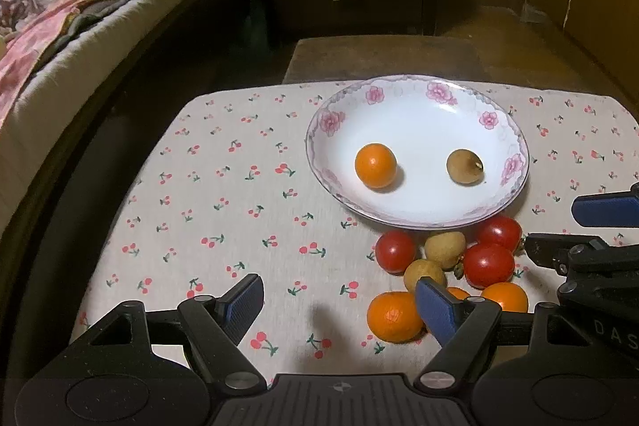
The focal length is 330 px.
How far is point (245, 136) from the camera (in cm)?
32.8
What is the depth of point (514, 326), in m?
0.084
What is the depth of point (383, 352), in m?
0.194
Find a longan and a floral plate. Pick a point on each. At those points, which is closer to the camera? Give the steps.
Longan: at (465, 166), depth ~ 24.4 cm
Floral plate: at (414, 93), depth ~ 31.8 cm
Depths: 24.4 < 31.8
Closer: longan
